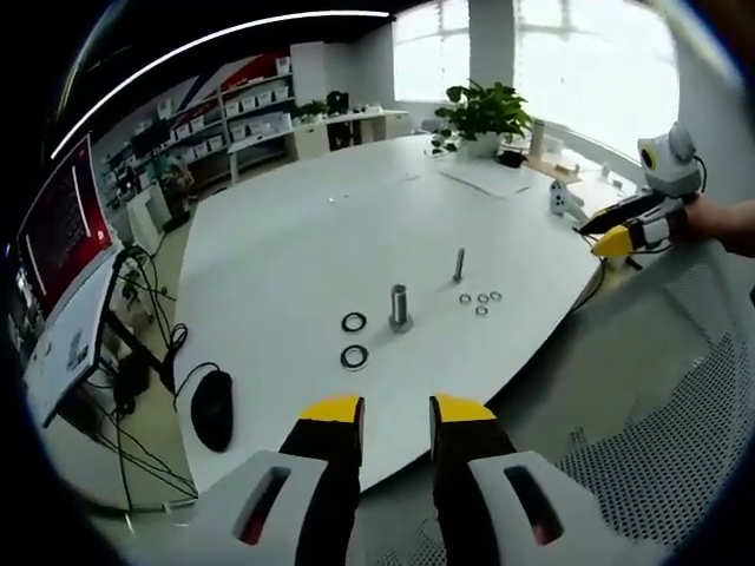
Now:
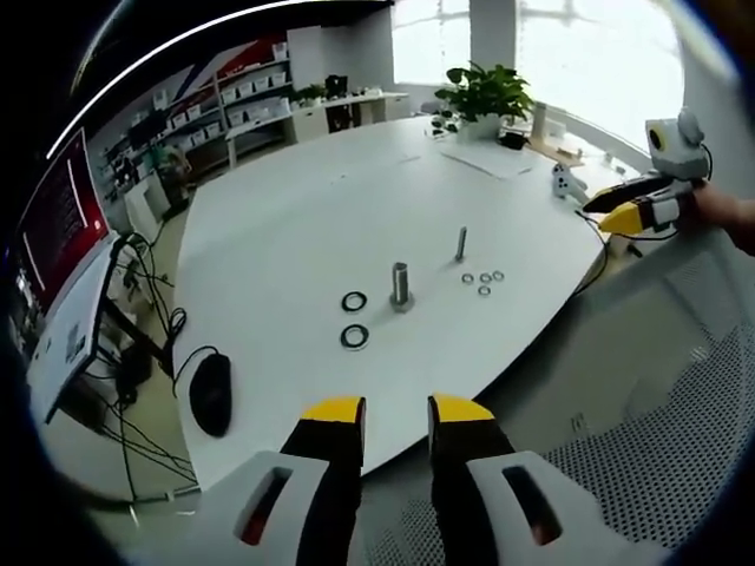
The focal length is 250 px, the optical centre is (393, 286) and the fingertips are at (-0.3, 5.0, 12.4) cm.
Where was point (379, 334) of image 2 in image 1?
[379, 354]
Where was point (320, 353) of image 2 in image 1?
[320, 372]
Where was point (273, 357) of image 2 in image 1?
[274, 375]
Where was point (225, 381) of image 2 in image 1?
[227, 397]
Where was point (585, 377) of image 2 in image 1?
[583, 393]
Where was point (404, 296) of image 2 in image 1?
[402, 318]
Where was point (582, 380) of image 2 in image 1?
[580, 396]
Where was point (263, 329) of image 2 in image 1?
[264, 347]
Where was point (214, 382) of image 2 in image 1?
[215, 398]
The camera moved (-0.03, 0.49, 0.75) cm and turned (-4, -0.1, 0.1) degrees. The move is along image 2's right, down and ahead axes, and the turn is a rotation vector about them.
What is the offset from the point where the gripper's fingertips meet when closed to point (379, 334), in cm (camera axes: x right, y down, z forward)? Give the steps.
In image 1: (379, 354)
Lens distortion: small
Corrected for the turn = (379, 354) rotated by (4, 0.1, -0.1) degrees = (380, 336)
Shift in y = 336 - 334 = 2 px, too small to triangulate
Depth: about 30.4 cm
Right of the camera = (x - centre x) * depth / focal length = (379 - 393) * 30.4 / 250 = -1.7 cm
Down from the camera = (y - centre y) * depth / focal length = (334 - 286) * 30.4 / 250 = 5.8 cm
From the fingertips = (right, down, depth) - fingertips = (-1.7, 5.8, 30.4) - (-0.3, 5.0, 12.4) = (-1.4, 0.8, 18.0) cm
Between the fingers? no
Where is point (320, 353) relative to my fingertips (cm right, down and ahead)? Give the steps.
In image 1: (320, 372)
Lens distortion: small
Corrected for the turn = (320, 372) rotated by (4, 0.1, -0.1) degrees = (322, 353)
Shift in x = 322 - 320 = 2 px, too small to triangulate
Depth: about 28.9 cm
Right of the camera: about -9.0 cm
Down from the camera: about 8.2 cm
From the fingertips = (right, down, depth) - fingertips = (-9.0, 8.2, 28.9) - (-0.3, 5.0, 12.4) = (-8.7, 3.2, 16.5) cm
Between the fingers? no
